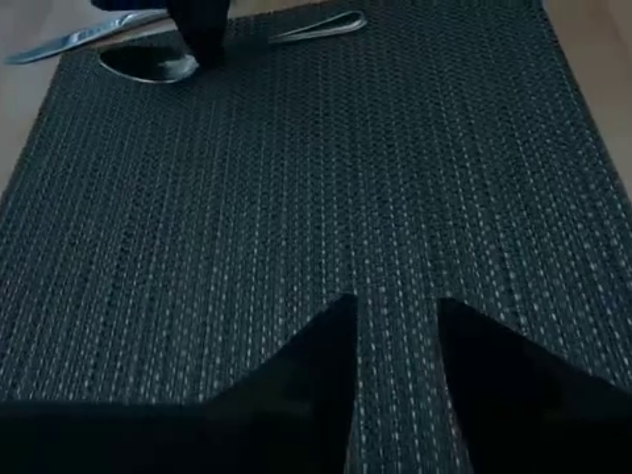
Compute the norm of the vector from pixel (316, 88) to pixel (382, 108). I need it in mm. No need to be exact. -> Around 46 mm.
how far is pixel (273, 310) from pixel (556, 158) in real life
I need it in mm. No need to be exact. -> Somewhere around 158 mm.
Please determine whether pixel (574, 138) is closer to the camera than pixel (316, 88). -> Yes.
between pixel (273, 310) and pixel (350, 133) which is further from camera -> Pixel (350, 133) is the more distant one.
